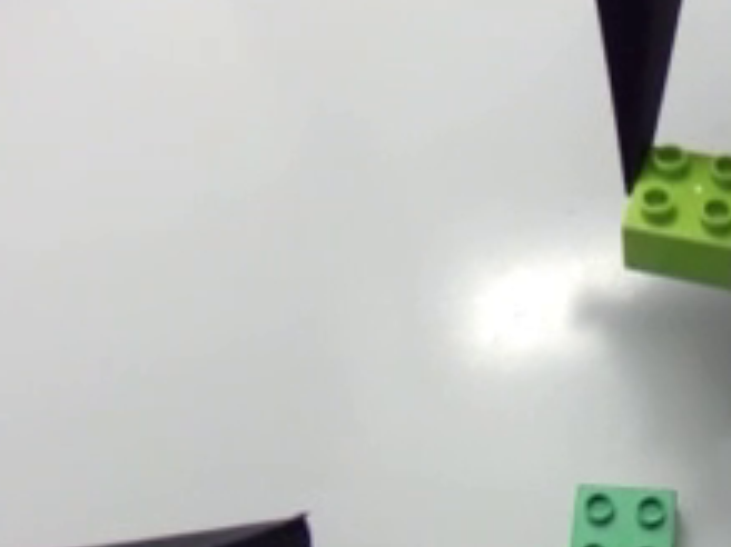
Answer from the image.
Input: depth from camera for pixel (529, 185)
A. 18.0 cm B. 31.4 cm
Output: B
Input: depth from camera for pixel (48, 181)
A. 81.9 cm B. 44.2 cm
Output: B
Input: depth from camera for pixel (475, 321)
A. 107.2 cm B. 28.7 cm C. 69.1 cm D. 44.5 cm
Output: B
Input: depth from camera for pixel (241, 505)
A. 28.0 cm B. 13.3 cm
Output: A
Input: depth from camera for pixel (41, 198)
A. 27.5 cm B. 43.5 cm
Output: B
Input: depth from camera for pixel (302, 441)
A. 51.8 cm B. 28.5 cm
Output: B
